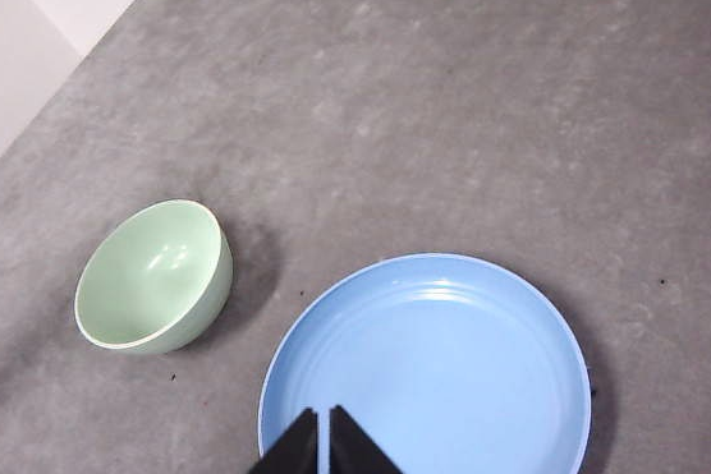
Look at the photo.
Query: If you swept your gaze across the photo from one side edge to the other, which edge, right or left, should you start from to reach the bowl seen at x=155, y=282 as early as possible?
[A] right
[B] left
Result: [B]
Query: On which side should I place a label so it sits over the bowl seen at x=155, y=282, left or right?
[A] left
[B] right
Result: [A]
